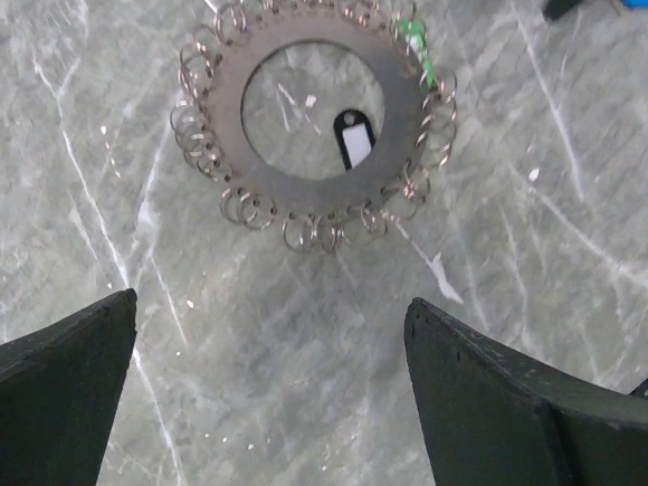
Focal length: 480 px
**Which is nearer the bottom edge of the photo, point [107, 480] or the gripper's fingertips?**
Point [107, 480]

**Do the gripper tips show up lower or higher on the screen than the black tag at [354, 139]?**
Lower

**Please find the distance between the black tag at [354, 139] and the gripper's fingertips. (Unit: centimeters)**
16.5 cm

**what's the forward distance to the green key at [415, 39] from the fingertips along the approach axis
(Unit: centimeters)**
20.5 cm

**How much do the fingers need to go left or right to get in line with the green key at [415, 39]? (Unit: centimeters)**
Right: 8.1 cm

